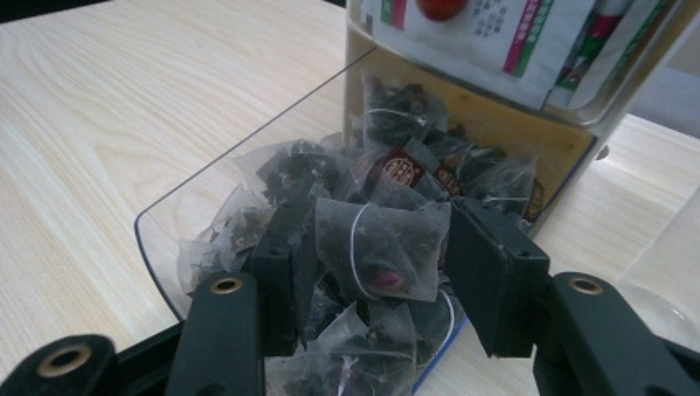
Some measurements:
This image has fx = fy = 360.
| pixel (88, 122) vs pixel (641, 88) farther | Pixel (88, 122). |
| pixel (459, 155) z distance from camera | 18.0 cm. |
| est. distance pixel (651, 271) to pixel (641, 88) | 9.4 cm. |
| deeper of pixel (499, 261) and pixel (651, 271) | Pixel (651, 271). |
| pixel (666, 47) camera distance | 10.4 cm. |
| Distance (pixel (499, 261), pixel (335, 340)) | 6.8 cm. |
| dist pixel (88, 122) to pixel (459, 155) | 28.4 cm. |
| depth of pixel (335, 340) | 12.0 cm. |
